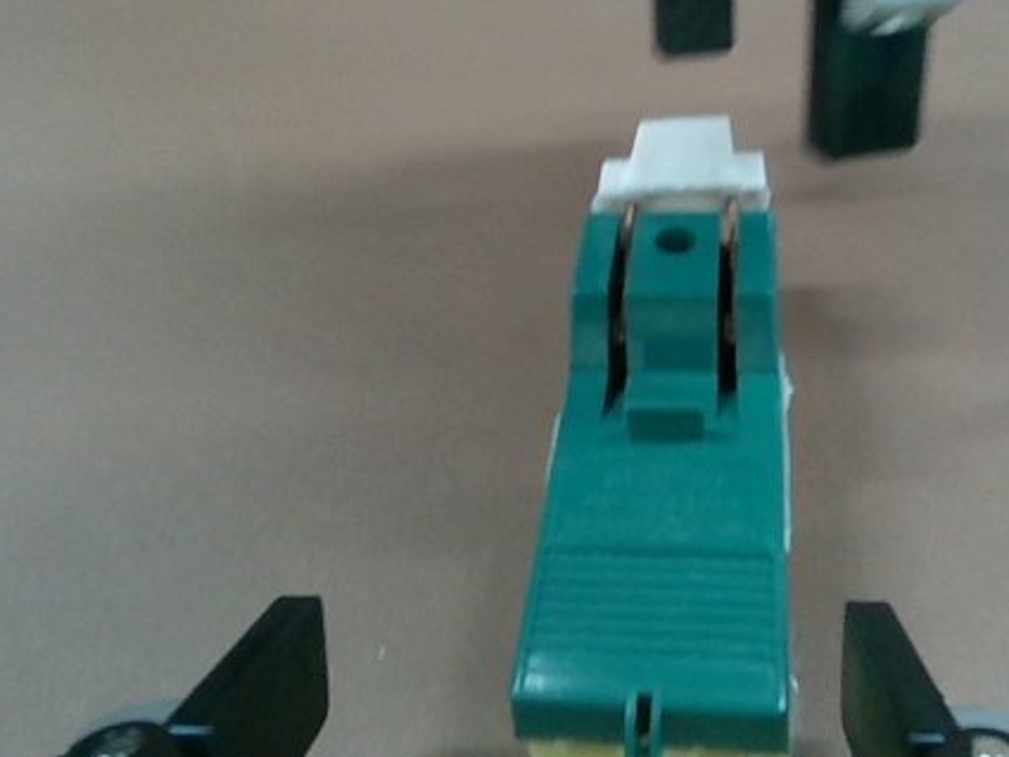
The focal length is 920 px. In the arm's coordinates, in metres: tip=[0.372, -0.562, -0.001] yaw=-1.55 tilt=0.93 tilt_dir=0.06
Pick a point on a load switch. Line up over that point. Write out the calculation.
Load switch: at (661, 525)
Where the gripper would land: (583, 656)
Error right in the picture ≈ 0.015 m
Error up in the picture ≈ 0.013 m
Picture right, in the arm's axes = (cos(yaw), sin(yaw)) = (cos(-1.55), sin(-1.55)) = (0.021, -1.000)
Picture up, in the arm's axes = (-sin(yaw), cos(yaw)) = (1.000, 0.021)
Move = error right × picture right + error up × picture up = 0.015 × (0.021, -1.000) + 0.013 × (1.000, 0.021) = (0.013, -0.015) m
Target = tip + move = (0.372, -0.562) + (0.013, -0.015) = (0.385, -0.577) m
Distance to move = √(0.013² + (-0.015)²) = 0.01985 m
Already lined up (within 0.02 m)? 0.01985 < 0.02, so yes
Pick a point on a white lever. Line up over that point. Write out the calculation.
White lever: at (682, 162)
Where the gripper would land: (583, 656)
Error right in the picture ≈ 0.024 m
Error up in the picture ≈ 0.098 m
Picture right, in the arm's axes = (cos(yaw), sin(yaw)) = (cos(-1.55), sin(-1.55)) = (0.021, -1.000)
Picture up, in the arm's axes = (-sin(yaw), cos(yaw)) = (1.000, 0.021)
Move = error right × picture right + error up × picture up = 0.024 × (0.021, -1.000) + 0.098 × (1.000, 0.021) = (0.099, -0.022) m
Target = tip + move = (0.372, -0.562) + (0.099, -0.022) = (0.471, -0.584) m
Distance to move = √(0.099² + (-0.022)²) = 0.101 m
Already lined up (within 0.02 m)? 0.101 ≥ 0.02, so no
